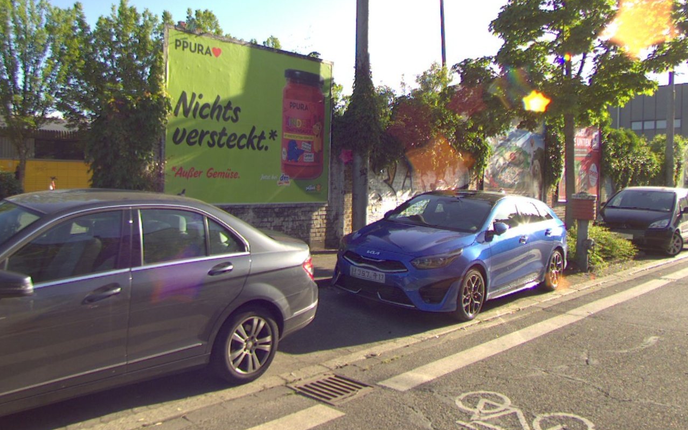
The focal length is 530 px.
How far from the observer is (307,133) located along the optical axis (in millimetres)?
9882

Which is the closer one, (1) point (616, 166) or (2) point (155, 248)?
(2) point (155, 248)

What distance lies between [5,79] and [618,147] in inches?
978

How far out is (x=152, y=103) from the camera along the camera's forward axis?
728cm

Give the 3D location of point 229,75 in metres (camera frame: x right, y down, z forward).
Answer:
(-1.87, -2.19, 8.45)

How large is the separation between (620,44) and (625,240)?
4116 mm

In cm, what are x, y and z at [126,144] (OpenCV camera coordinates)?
(-302, -94, 709)

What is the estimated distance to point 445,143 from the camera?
42.4ft

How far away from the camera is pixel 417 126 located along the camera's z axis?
39.8 ft

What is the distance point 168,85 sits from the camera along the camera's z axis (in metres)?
7.69

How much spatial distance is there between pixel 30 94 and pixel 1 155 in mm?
4951

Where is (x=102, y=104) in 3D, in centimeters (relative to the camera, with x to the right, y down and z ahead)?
(-338, -148, 704)

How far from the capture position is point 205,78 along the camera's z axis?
8.12 m

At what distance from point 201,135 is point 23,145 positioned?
23495 millimetres

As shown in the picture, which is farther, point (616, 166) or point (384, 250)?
point (616, 166)

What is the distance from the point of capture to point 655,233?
42.8 feet

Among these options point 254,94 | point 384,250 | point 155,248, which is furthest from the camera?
point 254,94

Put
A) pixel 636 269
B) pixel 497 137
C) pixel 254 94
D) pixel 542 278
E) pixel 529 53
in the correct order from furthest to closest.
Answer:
pixel 497 137, pixel 529 53, pixel 636 269, pixel 254 94, pixel 542 278

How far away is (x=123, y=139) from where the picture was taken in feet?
23.2

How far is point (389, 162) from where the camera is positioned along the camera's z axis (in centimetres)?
1146

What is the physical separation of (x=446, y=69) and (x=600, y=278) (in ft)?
17.9

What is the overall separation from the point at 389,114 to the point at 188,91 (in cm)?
493

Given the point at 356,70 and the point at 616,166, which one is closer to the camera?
the point at 356,70
